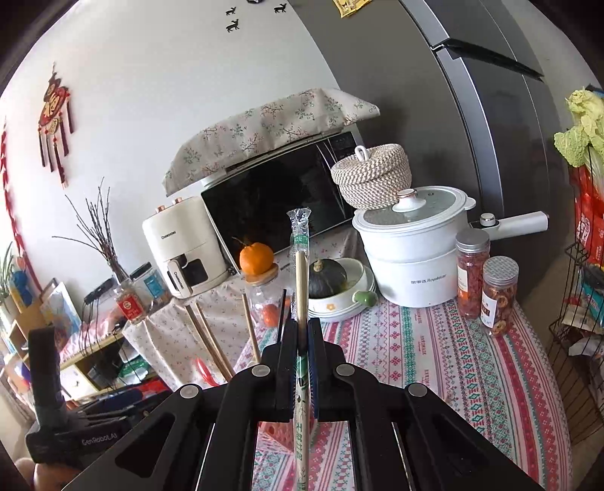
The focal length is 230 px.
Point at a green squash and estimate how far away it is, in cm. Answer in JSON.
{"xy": [328, 278], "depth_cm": 45.9}
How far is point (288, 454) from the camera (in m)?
0.25
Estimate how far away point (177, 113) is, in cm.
68.1
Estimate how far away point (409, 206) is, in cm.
38.0
